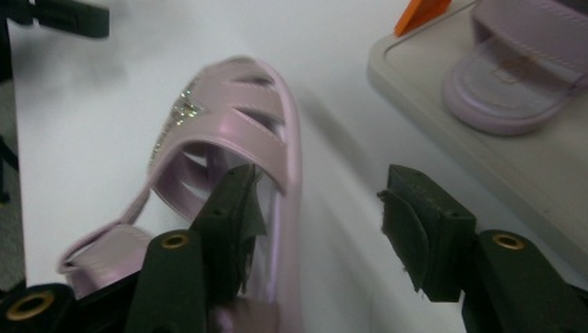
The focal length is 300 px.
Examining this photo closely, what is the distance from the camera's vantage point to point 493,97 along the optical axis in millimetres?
147

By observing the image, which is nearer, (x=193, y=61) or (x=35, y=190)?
(x=35, y=190)

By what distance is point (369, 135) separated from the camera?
17.3 cm

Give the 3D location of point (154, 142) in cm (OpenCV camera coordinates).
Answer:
(-8.9, -1.6, 19.4)

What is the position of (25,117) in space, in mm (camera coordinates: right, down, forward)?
(-200, -38, 223)

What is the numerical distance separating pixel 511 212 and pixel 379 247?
6.4 centimetres

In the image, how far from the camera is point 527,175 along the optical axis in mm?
141

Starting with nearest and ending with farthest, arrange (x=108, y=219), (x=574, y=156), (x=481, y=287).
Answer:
(x=481, y=287) → (x=574, y=156) → (x=108, y=219)

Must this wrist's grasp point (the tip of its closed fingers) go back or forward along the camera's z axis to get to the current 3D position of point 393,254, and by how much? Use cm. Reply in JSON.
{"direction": "forward", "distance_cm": 2.7}

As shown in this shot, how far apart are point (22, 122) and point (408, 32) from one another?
0.926 ft

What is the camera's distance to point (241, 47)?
228mm

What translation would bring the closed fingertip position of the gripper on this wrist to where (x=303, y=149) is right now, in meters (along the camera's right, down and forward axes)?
(-0.003, -0.019, 0.063)

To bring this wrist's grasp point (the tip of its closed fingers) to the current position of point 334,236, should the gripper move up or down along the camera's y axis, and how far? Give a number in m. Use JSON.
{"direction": "down", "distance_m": 0.025}

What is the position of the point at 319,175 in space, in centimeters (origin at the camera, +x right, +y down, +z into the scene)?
(1.5, 0.4, 16.5)

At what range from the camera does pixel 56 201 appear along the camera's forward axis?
182mm

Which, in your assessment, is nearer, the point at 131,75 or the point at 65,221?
the point at 65,221

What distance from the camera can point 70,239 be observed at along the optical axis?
168mm

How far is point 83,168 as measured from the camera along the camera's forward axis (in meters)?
0.192

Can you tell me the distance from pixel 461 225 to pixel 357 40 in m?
0.179

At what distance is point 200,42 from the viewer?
238 mm

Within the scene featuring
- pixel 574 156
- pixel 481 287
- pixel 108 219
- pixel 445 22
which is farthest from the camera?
pixel 445 22

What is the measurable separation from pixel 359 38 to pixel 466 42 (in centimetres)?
6.9

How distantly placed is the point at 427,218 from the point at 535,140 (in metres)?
0.117

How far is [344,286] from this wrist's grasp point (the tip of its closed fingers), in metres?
0.053

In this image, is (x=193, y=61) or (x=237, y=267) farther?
(x=193, y=61)

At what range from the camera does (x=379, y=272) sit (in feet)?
0.447

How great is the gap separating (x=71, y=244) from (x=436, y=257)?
184 mm
